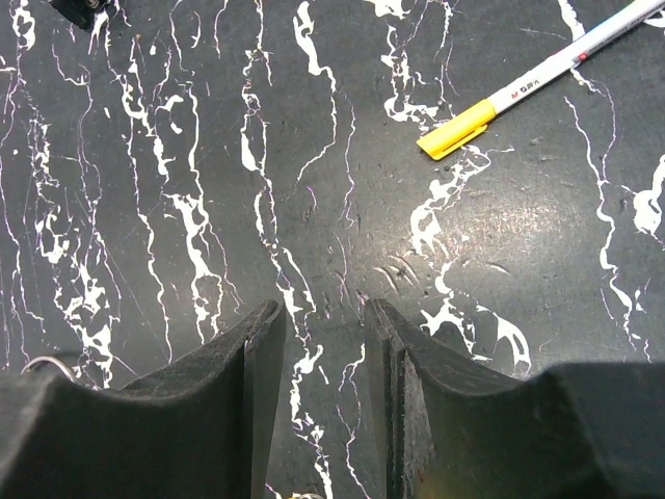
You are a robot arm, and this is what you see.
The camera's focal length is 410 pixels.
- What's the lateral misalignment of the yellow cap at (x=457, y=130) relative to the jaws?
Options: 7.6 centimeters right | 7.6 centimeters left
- 7.6 centimeters right
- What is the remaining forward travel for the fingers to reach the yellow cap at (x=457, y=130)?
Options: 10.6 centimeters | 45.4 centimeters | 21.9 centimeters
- 10.6 centimeters
